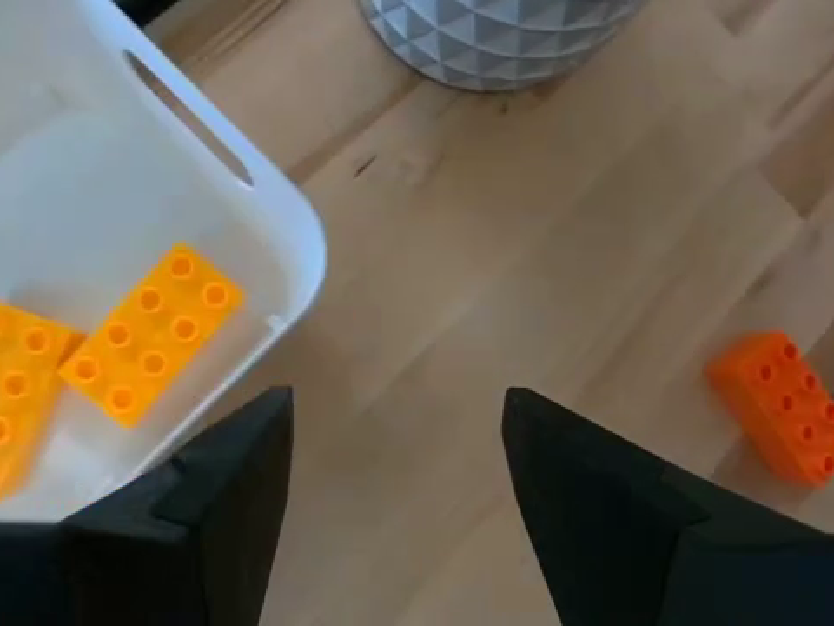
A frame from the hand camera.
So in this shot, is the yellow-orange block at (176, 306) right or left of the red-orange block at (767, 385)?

left

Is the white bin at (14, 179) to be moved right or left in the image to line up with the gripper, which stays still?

right

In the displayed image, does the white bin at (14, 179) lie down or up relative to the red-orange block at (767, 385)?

up

